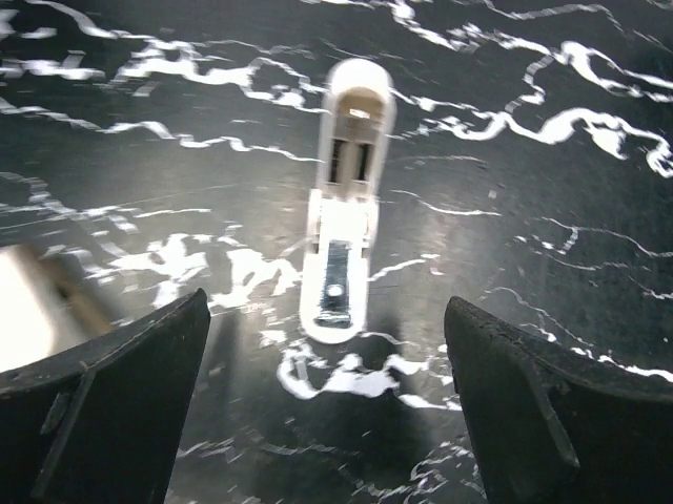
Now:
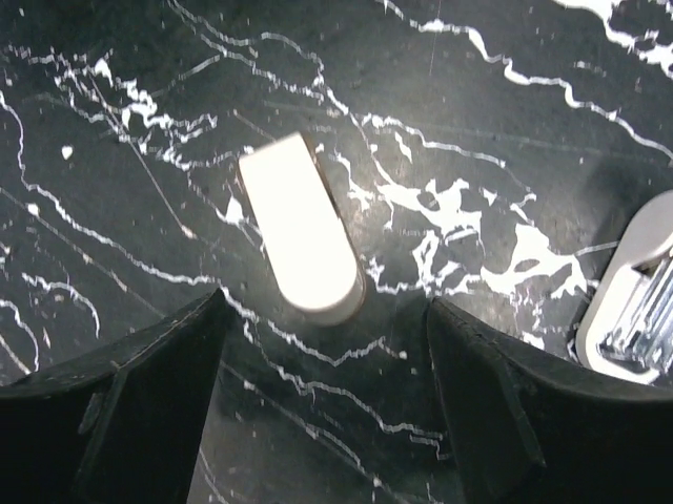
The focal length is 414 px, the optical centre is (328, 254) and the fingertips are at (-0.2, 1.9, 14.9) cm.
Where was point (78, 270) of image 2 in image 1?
out of view
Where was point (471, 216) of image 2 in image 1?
[194, 257]
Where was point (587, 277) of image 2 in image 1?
[298, 270]
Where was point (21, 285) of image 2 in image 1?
out of view
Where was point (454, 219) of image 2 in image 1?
[183, 264]
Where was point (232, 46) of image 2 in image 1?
out of view
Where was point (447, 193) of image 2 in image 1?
[167, 247]
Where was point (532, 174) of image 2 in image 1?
[229, 210]
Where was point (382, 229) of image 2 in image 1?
[121, 294]
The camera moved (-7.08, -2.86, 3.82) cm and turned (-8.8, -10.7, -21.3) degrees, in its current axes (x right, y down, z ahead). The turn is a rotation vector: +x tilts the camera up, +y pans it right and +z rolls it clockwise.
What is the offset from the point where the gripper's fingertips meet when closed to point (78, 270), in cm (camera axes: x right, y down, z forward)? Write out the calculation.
In image 1: out of view, so can't triangulate
Estimated depth ≈ 16.2 cm
Right of the camera = (x − centre x) × depth ÷ focal length = (78 − 328) × 16.2 ÷ 414 = -9.8 cm
Down from the camera = (y − centre y) × depth ÷ focal length = (270 − 254) × 16.2 ÷ 414 = 0.6 cm
From the fingertips = (right, down, depth) − fingertips = (-9.8, 0.6, 16.2) − (-0.2, 1.9, 14.9) = (-9.6, -1.3, 1.3) cm
Would closing now pinch that exact spot? no
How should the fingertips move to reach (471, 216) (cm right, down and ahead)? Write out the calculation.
In image 1: (194, 257)
Lens distortion: small
Corrected for the turn = (194, 257) rotated by (8.8, 10.7, 21.3) degrees = (292, 161)
Parallax in x = 292 − 471 = -179 px
Pixels from centre = 292 − 328 = -36 px
Depth = (focal length × move right − pixels from centre × move ahead) ÷ parallax = (414 × (-7.08) − (-36) × 3.82) ÷ (-179) = (-2931.12 − (-137.52)) ÷ (-179) = -2793.6 ÷ (-179) = 15.6 cm
Right of the camera = (x − centre x) × depth ÷ focal length = (471 − 328) × 15.6 ÷ 414 = 5.4 cm
Down from the camera = (y − centre y) × depth ÷ focal length = (216 − 254) × 15.6 ÷ 414 = -1.4 cm
From the fingertips = (right, down, depth) − fingertips = (5.4, -1.4, 15.6) − (-0.2, 1.9, 14.9) = (5.6, -3.3, 0.7) cm
Would closing now pinch that exact spot? no
